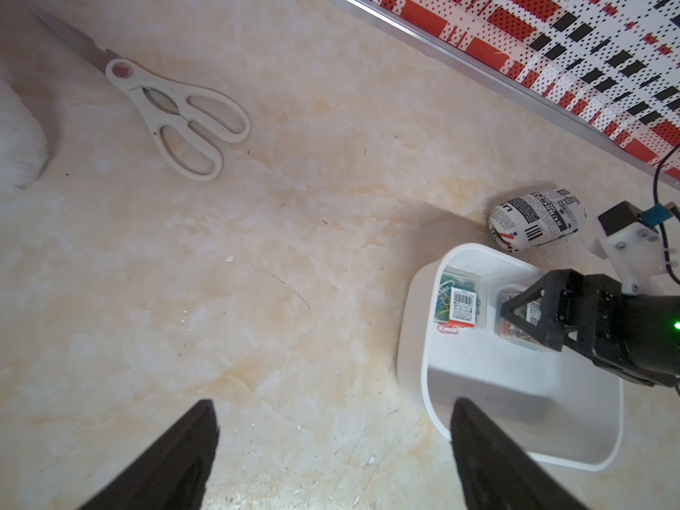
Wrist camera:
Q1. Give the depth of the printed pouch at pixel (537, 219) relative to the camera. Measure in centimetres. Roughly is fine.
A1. 35 centimetres

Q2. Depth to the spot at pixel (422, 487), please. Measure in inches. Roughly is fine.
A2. 11 inches

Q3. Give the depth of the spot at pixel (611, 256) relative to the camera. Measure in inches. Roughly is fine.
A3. 11 inches

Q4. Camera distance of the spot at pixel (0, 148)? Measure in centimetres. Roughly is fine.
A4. 19 centimetres

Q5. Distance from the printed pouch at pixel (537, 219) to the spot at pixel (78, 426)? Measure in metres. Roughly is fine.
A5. 0.48 metres

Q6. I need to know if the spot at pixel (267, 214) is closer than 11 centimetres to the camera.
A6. No

